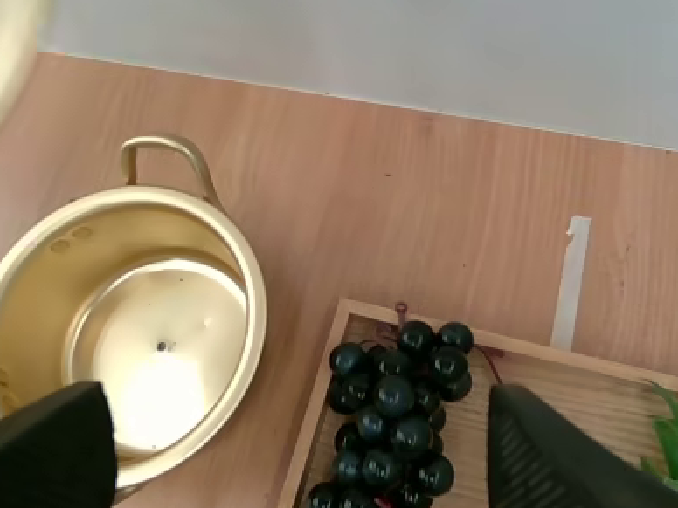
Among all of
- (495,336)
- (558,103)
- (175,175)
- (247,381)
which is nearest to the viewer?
(247,381)

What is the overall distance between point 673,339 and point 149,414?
1.035ft

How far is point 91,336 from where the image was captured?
446 mm

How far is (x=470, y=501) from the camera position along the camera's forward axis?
1.204 ft

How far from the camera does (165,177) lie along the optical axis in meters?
0.484

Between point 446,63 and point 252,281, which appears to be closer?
point 252,281

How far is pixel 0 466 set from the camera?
87mm

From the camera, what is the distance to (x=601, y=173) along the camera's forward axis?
1.406 ft

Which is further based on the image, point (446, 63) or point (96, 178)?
point (96, 178)

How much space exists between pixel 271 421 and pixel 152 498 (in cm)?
8.1

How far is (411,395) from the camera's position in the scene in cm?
33.7

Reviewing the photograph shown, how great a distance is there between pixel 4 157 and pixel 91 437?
0.463 meters

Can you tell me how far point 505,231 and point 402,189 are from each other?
74 mm

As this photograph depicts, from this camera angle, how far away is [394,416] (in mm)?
337

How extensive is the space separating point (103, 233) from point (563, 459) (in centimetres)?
37.6

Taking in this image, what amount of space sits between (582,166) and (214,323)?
0.258 m

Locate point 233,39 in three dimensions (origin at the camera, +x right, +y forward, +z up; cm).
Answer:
(-7.1, 45.3, 14.5)

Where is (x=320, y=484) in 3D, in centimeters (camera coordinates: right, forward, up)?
(-0.9, 35.3, -11.8)

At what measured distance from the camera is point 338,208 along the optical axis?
45.3 cm

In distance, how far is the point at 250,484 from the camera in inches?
15.78

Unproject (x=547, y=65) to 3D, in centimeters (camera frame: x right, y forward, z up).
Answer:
(12.2, 38.5, 11.1)

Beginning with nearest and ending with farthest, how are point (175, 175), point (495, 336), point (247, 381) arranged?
point (247, 381) < point (495, 336) < point (175, 175)

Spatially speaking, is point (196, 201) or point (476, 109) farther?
point (476, 109)
